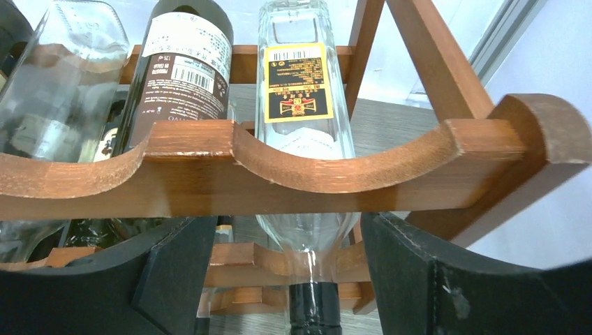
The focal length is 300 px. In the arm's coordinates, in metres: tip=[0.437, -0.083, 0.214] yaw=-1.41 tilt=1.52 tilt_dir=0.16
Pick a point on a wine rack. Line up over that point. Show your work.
Wine rack: pixel (502, 151)
Where the gripper would land: (283, 231)
Offset right in the picture: about 0.063 m
Offset up in the picture: about -0.015 m (measured parallel to the ground, though from here the point appears above the landing spot)
Picture right, in the arm's axes = (cos(yaw), sin(yaw)) = (cos(-1.41), sin(-1.41)) = (0.160, -0.987)
Picture up, in the arm's axes = (-sin(yaw), cos(yaw)) = (0.987, 0.160)
Move = offset right * picture right + offset up * picture up = 0.063 * (0.160, -0.987) + (-0.015) * (0.987, 0.160) = (-0.005, -0.065) m
Target = tip + move = (0.437, -0.083) + (-0.005, -0.065) = (0.432, -0.148) m
Distance to move = sqrt((-0.005)^2 + (-0.065)^2) = 0.065 m
Lined up already (within 0.02 m)? 0.065 >= 0.02, so no
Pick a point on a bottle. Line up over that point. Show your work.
Bottle: pixel (301, 120)
Where the gripper would land: (283, 231)
Offset right in the picture: about 0.010 m
Offset up in the picture: about 0.066 m
Picture right, in the arm's axes = (cos(yaw), sin(yaw)) = (cos(-1.41), sin(-1.41)) = (0.160, -0.987)
Picture up, in the arm's axes = (-sin(yaw), cos(yaw)) = (0.987, 0.160)
Move = offset right * picture right + offset up * picture up = 0.010 * (0.160, -0.987) + 0.066 * (0.987, 0.160) = (0.067, 0.001) m
Target = tip + move = (0.437, -0.083) + (0.067, 0.001) = (0.504, -0.082) m
Distance to move = sqrt(0.067^2 + 0.001^2) = 0.067 m
Lined up already (within 0.02 m)? 0.067 >= 0.02, so no
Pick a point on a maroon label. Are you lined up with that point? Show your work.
Maroon label: pixel (186, 86)
Where the gripper would land: (283, 231)
Offset right in the picture: about -0.067 m
Offset up in the picture: about 0.091 m
Picture right, in the arm's axes = (cos(yaw), sin(yaw)) = (cos(-1.41), sin(-1.41)) = (0.160, -0.987)
Picture up, in the arm's axes = (-sin(yaw), cos(yaw)) = (0.987, 0.160)
Move = offset right * picture right + offset up * picture up = -0.067 * (0.160, -0.987) + 0.091 * (0.987, 0.160) = (0.079, 0.081) m
Target = tip + move = (0.437, -0.083) + (0.079, 0.081) = (0.516, -0.002) m
Distance to move = sqrt(0.079^2 + 0.081^2) = 0.113 m
Lined up (within 0.02 m)? 0.113 >= 0.02, so no
